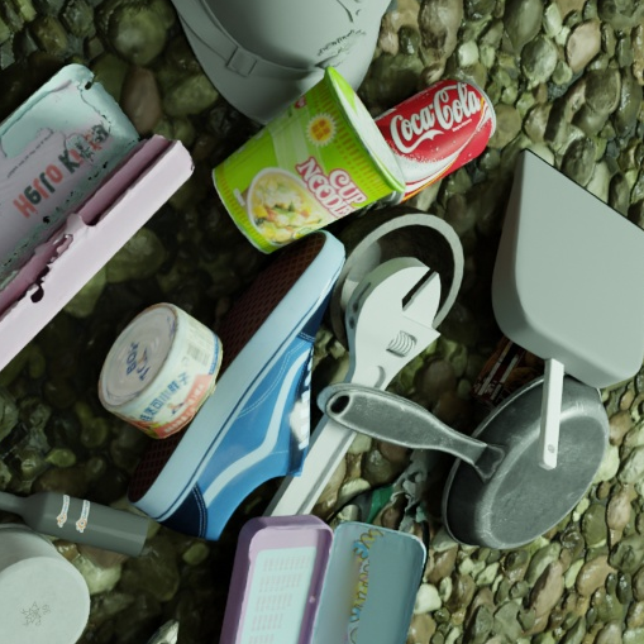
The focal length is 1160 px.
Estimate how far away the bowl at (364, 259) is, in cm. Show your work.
Opposite edges: (449, 224), (341, 344)
Real size: about 12.4 cm
Size in the image = sqrt((449 - 341)^2 + (344 - 224)^2) = 161 px
Distance from the camera = focal length * real size / size in the image = 1160 * 12.4 / 161 = 89.3 cm
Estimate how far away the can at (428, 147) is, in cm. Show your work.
Opposite edges: (394, 157), (490, 99)
Real size: about 8.5 cm
Size in the image = sqrt((490 - 394)^2 + (157 - 99)^2) = 112 px
Distance from the camera = focal length * real size / size in the image = 1160 * 8.5 / 112 = 88.0 cm
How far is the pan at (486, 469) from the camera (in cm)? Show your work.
Opposite edges: (321, 411), (602, 402)
Real size: about 23.4 cm
Size in the image = sqrt((602 - 321)^2 + (411 - 402)^2) = 281 px
Distance from the camera = focal length * real size / size in the image = 1160 * 23.4 / 281 = 96.6 cm
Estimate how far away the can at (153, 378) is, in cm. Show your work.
Opposite edges: (195, 318), (126, 422)
Real size: about 8.6 cm
Size in the image = sqrt((195 - 126)^2 + (422 - 318)^2) = 125 px
Distance from the camera = focal length * real size / size in the image = 1160 * 8.6 / 125 = 79.8 cm
